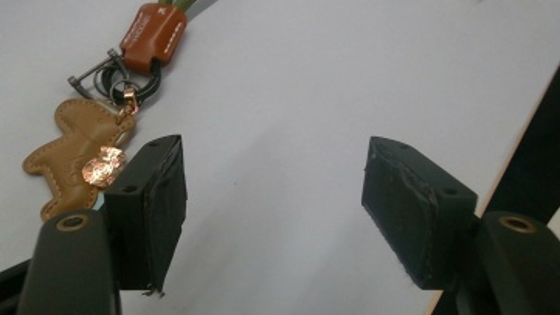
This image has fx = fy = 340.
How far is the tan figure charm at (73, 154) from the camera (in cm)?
14.3
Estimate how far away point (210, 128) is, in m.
0.16
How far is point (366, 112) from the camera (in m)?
0.18
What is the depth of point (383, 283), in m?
0.15
